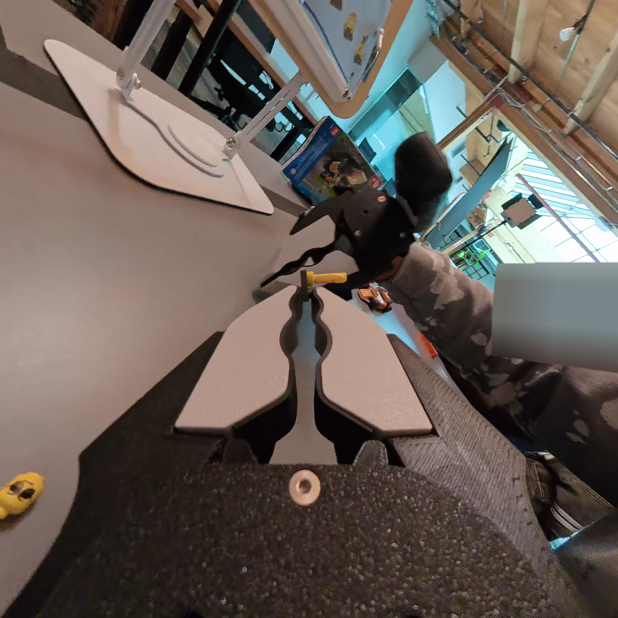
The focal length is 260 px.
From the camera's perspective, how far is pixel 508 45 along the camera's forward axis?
4.032m

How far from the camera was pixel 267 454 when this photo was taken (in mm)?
166

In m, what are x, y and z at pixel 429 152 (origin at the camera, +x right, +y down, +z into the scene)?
(0.077, -0.100, 0.166)

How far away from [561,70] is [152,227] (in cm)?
593.0

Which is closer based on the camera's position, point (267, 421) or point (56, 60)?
point (267, 421)

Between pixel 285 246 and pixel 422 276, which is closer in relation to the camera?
pixel 285 246

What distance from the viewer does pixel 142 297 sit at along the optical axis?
6.46 inches

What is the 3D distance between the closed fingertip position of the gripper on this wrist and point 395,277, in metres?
0.194

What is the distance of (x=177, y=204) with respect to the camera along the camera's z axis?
0.788 feet

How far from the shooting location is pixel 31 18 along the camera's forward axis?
231 mm

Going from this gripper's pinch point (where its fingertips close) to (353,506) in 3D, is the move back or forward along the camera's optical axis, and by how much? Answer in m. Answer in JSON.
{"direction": "back", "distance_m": 0.097}

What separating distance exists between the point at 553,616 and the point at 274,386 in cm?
6.2

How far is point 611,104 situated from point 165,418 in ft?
18.696

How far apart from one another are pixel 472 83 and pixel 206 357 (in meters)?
6.600

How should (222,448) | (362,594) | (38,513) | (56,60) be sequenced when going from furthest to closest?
(56,60) → (38,513) → (222,448) → (362,594)

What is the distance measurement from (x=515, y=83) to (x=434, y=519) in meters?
6.481

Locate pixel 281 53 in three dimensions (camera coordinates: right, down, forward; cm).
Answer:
(-42.0, -389.5, 395.9)

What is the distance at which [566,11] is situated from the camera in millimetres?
3031

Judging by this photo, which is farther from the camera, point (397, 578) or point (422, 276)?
point (422, 276)

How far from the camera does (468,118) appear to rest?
455.9cm

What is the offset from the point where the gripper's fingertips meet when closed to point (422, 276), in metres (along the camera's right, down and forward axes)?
(0.133, -0.028, 0.157)

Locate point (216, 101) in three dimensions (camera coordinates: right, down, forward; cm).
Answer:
(-100.2, -225.6, 281.6)

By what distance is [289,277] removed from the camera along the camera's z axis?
0.788 ft

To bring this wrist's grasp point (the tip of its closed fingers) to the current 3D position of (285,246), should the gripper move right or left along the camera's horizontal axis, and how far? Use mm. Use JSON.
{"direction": "left", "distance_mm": 20}

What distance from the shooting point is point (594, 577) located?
0.683 ft

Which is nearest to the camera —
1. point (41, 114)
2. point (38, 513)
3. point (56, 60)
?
point (38, 513)

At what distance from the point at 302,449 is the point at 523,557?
165 mm
